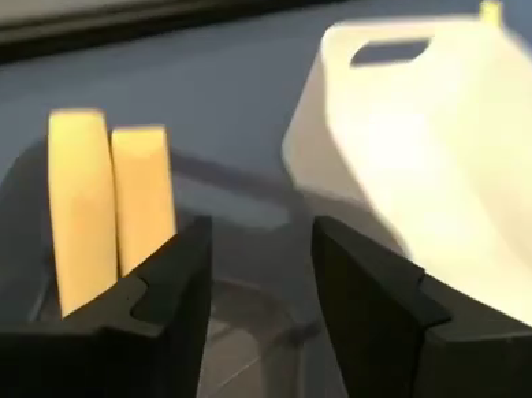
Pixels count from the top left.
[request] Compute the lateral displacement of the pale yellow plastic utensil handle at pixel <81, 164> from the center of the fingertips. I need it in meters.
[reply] Close to 0.053 meters left.
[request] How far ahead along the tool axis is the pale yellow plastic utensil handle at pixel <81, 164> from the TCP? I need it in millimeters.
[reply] 29 millimeters forward.
